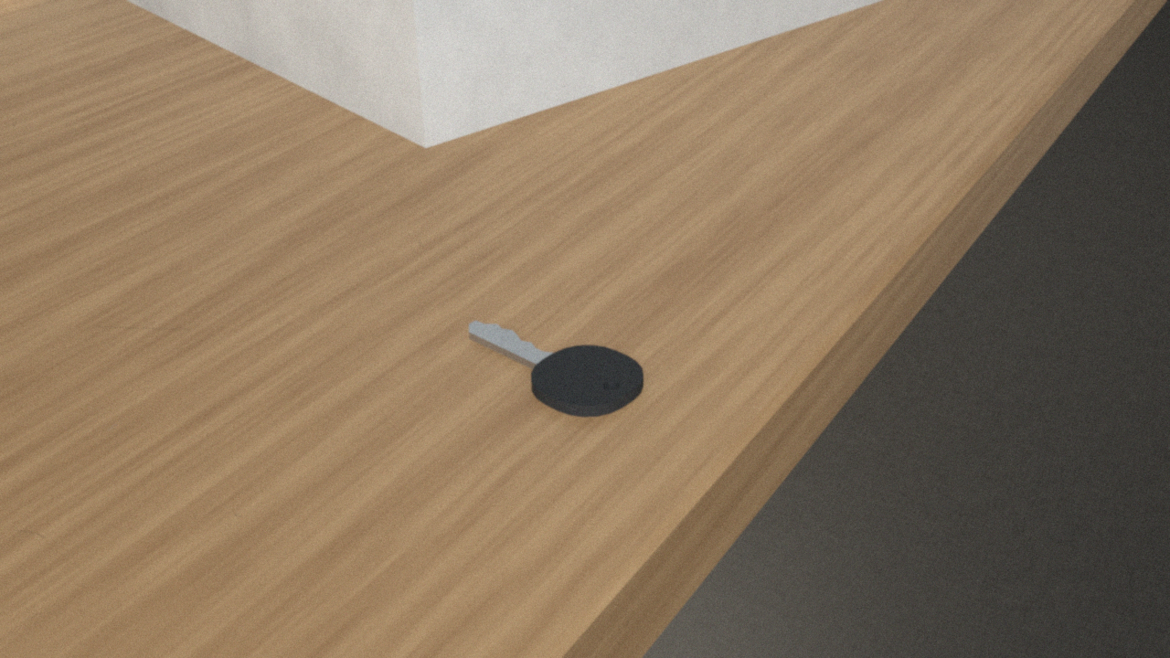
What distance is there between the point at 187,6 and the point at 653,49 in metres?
0.209

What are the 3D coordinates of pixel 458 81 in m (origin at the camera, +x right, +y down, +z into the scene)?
(-0.044, -0.086, 0.441)

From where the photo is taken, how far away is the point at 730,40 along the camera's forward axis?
0.526 meters

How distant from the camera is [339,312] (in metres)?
0.345

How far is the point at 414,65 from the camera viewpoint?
1.408ft

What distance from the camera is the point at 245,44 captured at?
52.3 centimetres

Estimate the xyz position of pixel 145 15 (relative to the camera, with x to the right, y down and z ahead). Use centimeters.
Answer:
(-20.2, -14.4, 58.3)

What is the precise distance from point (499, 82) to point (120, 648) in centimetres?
26.7

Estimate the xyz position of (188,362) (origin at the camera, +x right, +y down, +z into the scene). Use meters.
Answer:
(-0.101, 0.009, 0.324)

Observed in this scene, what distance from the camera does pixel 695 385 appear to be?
0.311 meters

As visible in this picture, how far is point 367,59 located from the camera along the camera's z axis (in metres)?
0.451

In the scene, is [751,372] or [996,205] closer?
[751,372]

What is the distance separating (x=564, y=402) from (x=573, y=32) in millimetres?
210

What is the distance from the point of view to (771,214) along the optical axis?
0.393 m

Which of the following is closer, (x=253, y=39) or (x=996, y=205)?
(x=996, y=205)

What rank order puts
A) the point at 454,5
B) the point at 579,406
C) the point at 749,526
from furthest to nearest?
the point at 749,526 → the point at 454,5 → the point at 579,406

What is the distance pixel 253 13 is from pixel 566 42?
0.133 metres

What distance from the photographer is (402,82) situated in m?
0.439

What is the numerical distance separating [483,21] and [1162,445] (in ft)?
4.221

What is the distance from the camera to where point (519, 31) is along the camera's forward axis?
1.477 ft

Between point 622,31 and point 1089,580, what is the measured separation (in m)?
1.016

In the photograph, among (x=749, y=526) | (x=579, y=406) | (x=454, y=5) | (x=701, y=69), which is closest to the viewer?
(x=579, y=406)

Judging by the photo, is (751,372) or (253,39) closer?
(751,372)
